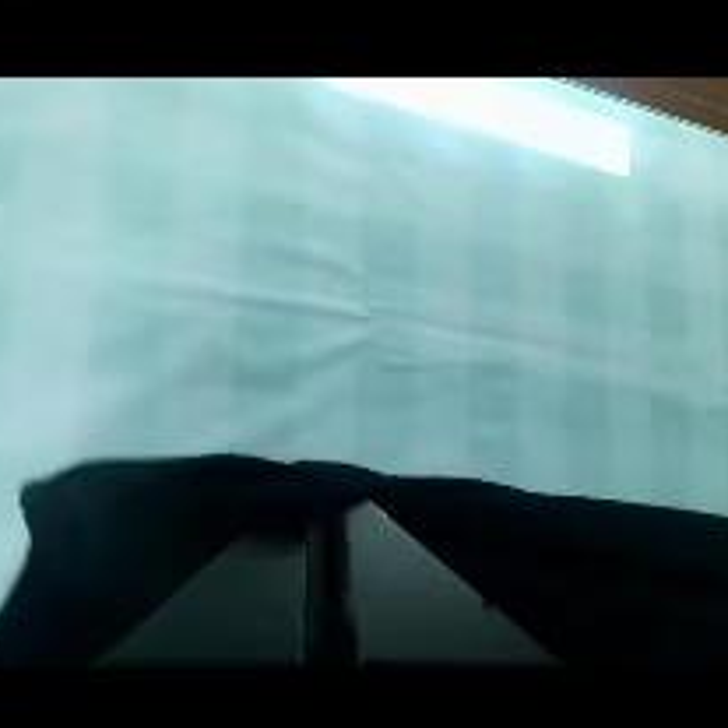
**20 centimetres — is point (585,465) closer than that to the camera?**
No.

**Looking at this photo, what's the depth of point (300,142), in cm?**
Approximately 51.4 centimetres.

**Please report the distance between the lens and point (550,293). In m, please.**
It's roughly 0.579 metres from the lens.

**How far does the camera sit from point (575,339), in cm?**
Looks like 58.0 centimetres.

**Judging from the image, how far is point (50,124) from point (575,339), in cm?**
Just about 35.4 centimetres.

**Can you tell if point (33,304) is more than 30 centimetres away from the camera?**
Yes.

